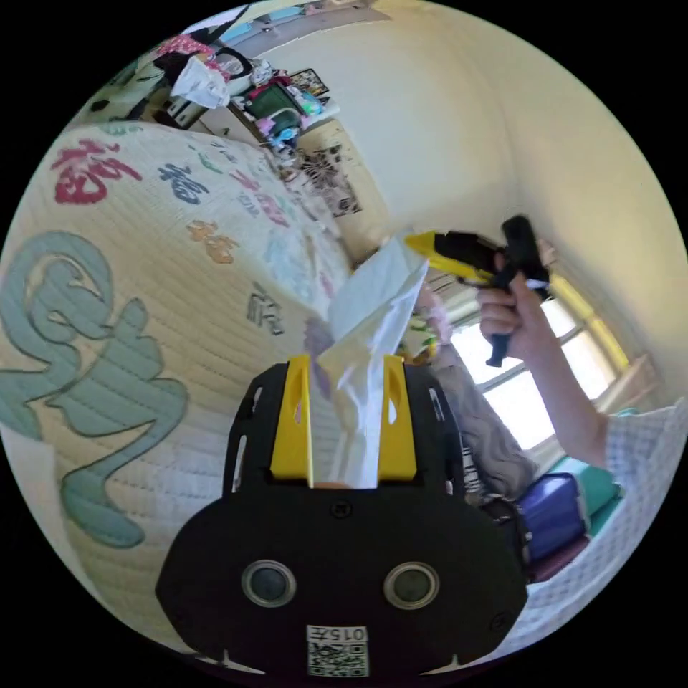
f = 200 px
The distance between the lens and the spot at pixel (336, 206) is 1.4 meters.
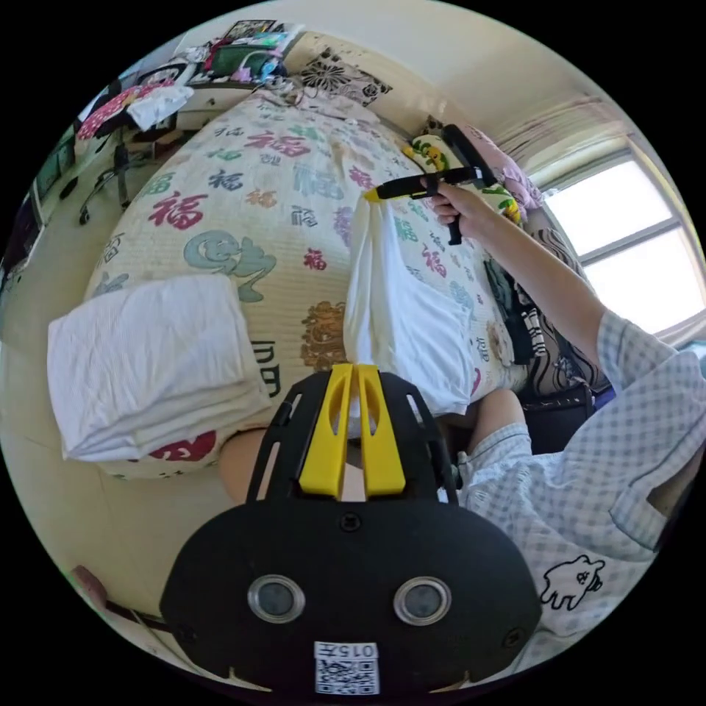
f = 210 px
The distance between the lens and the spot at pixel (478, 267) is 0.9 meters.
